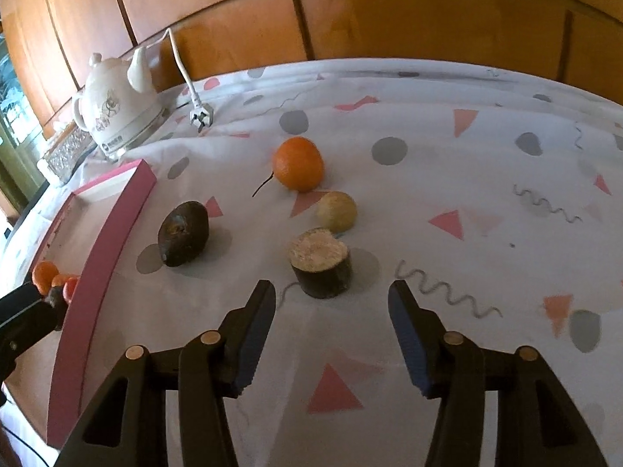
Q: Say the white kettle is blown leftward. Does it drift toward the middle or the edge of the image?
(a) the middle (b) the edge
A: (b) the edge
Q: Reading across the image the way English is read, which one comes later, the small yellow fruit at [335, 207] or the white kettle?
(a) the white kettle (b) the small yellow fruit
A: (b) the small yellow fruit
